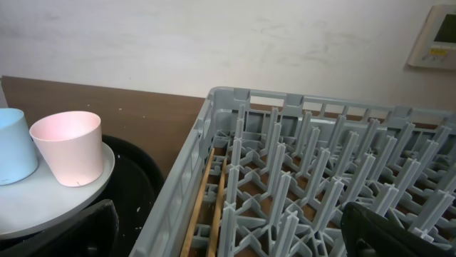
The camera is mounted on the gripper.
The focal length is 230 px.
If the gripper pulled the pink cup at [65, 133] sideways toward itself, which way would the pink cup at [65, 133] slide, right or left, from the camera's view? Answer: Right.
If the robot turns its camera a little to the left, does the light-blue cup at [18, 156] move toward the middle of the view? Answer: Yes.
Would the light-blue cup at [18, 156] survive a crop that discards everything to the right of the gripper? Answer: Yes.
